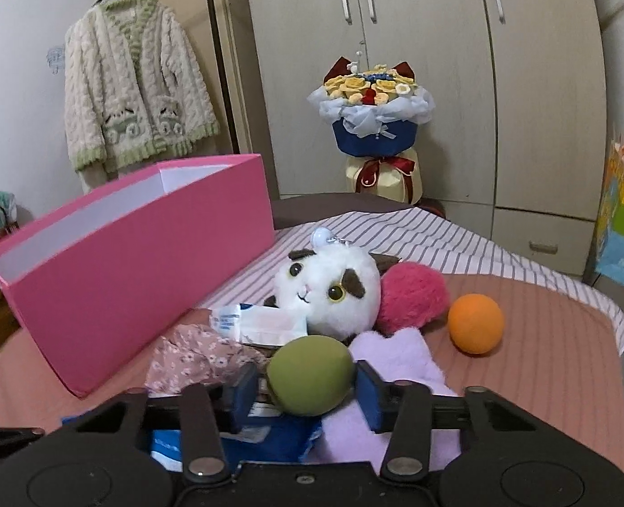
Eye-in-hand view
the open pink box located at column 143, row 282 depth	245 mm
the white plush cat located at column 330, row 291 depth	199 mm
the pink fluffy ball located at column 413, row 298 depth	218 mm
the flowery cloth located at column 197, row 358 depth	174 mm
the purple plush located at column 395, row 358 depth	168 mm
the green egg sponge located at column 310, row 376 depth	127 mm
